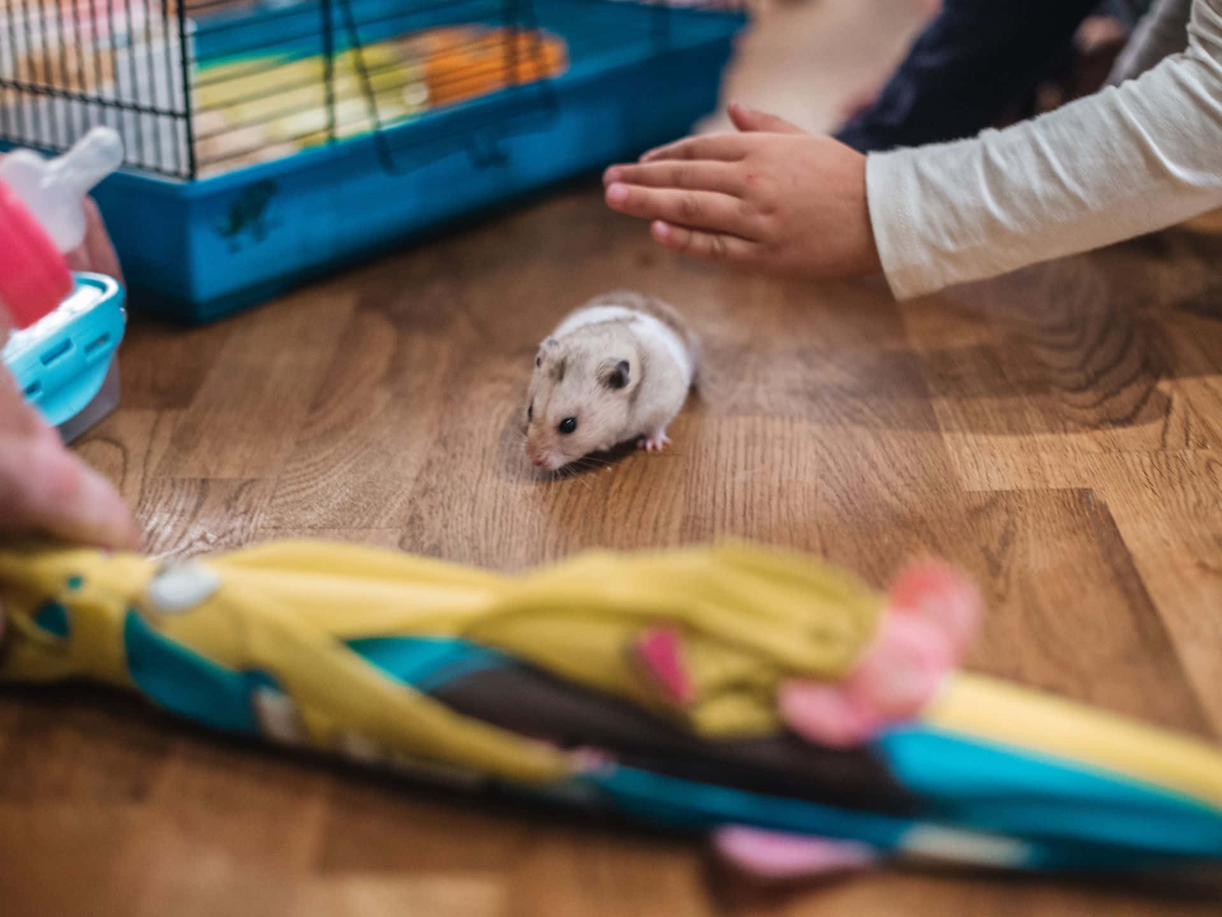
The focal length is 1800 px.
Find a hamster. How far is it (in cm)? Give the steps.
Position in the image: (609, 379)
Opposite edges: (527, 455), (677, 314)
Size in pixels = √((677 − 527)² + (455 − 314)²) = 206 px
Physical size ≈ 8.0 cm
Distance from the camera = focal length × physical size ÷ size in pixels = 1800 × 8.0 ÷ 206 = 69.9 cm
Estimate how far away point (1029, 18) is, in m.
0.902
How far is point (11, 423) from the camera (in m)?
0.541
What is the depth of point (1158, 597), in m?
0.601
